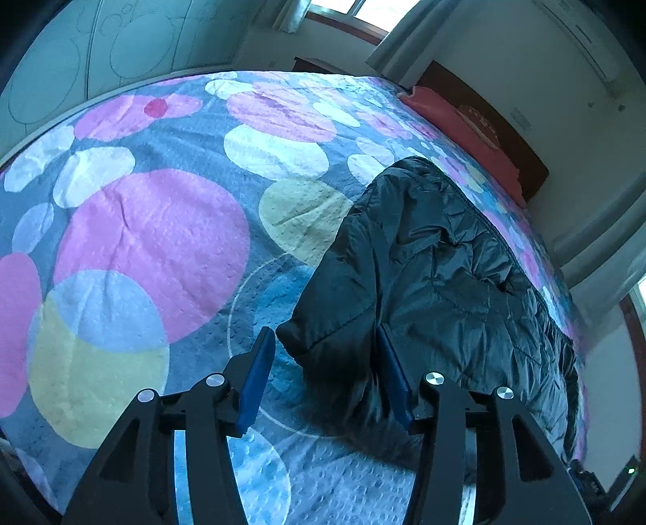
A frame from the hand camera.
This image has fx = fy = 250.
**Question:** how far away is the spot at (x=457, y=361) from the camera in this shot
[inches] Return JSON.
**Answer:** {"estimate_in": 5.6}

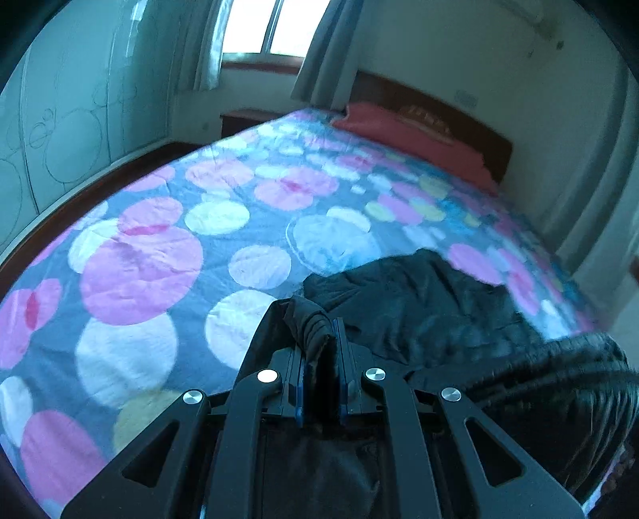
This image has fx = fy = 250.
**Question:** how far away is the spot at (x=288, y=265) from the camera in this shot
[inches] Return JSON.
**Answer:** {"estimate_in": 12.0}

